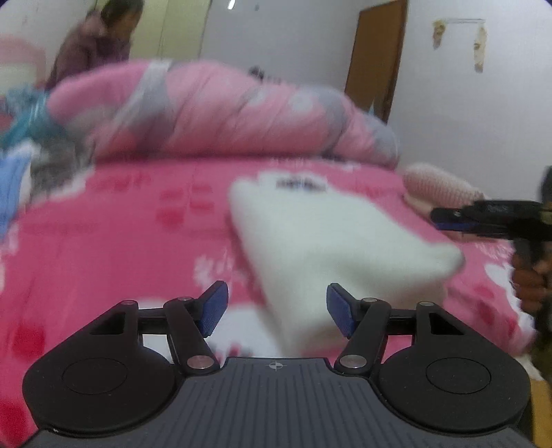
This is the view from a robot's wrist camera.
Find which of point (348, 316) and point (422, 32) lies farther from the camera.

point (422, 32)

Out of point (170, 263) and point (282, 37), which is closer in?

point (170, 263)

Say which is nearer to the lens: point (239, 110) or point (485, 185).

point (239, 110)

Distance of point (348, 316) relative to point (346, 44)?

304.1 cm

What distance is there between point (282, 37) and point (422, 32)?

134.2 cm

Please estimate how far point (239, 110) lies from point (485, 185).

138.8 cm

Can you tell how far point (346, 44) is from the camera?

224.0 cm

